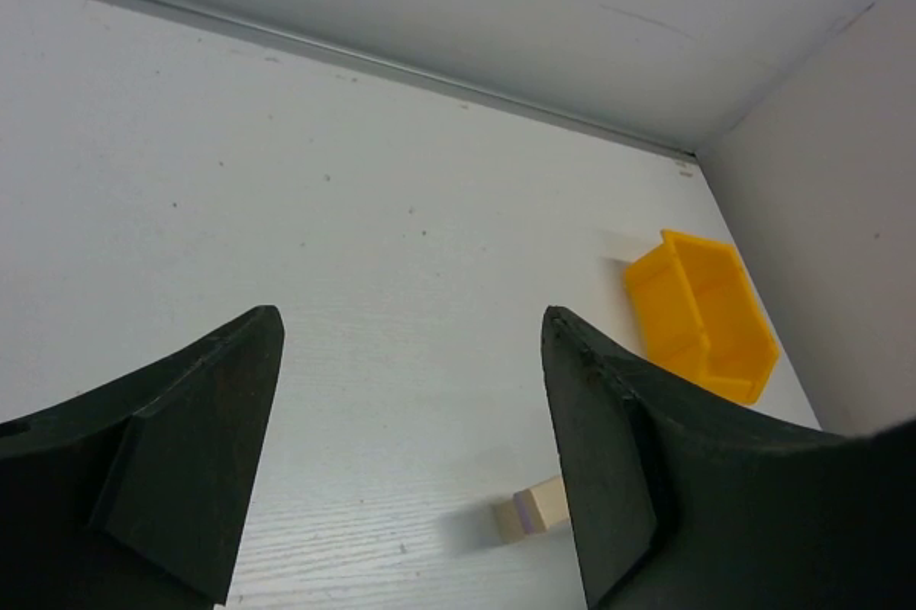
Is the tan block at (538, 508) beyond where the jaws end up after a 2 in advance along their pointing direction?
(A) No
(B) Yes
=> (A) No
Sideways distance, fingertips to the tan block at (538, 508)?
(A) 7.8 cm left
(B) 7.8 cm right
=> (B) 7.8 cm right
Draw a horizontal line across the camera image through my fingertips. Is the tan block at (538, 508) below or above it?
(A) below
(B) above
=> (A) below
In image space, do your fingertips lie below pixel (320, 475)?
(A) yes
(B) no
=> (B) no
